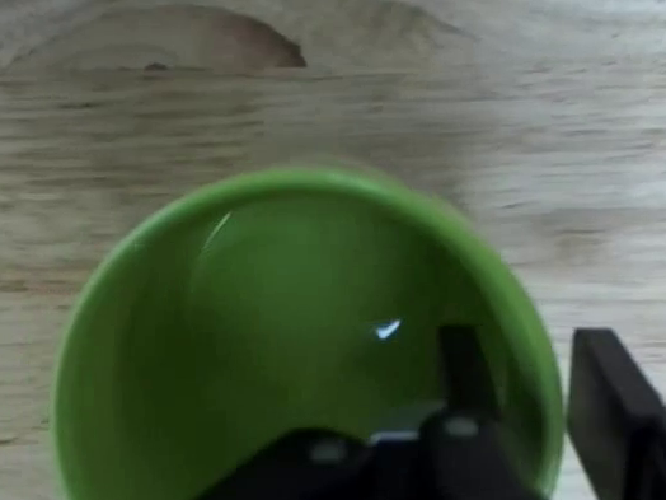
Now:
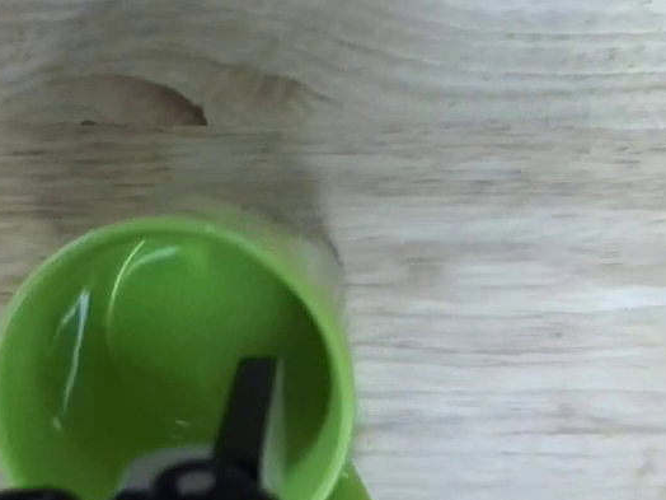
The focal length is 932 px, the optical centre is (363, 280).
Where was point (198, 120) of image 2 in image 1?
[295, 60]
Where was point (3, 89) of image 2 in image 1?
[49, 25]
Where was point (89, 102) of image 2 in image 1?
[157, 40]
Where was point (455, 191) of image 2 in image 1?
[618, 145]
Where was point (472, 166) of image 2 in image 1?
[639, 112]
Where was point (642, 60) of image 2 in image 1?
out of view
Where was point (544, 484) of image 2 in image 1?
out of view
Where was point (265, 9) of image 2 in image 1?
out of view
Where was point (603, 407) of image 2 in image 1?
out of view
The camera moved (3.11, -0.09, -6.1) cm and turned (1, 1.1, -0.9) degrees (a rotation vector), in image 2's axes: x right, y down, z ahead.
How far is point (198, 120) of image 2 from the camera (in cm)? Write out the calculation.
Same point in image 1: (295, 60)
Lens distortion: small
Without the rotation = (295, 60) rotated by (-1, -1.1, 0.9) degrees = (281, 76)
Disparity in x = 281 - 198 = 83 px
Pixels from centre = 281 - 363 = -82 px
Depth = (focal length * move right - pixels from centre * move ahead) / disparity = (932 * 3.11 - (-82) * (-6.1)) / 83 = (2898.52 - 500.2) / 83 = 2398.32 / 83 = 28.9 cm
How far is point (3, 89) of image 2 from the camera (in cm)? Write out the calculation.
Same point in image 1: (49, 25)
Lens distortion: small
Without the rotation = (49, 25) rotated by (-1, -1.1, 0.9) degrees = (34, 36)
Disparity in y = 36 - 89 = -53 px
Pixels from centre = 36 - 280 = -244 px
Depth = (focal length * move down - pixels from centre * move ahead) / disparity = (932 * (-0.09) - (-244) * (-6.1)) / (-53) = (-83.88 - 1488.4) / (-53) = -1572.28 / (-53) = 29.7 cm
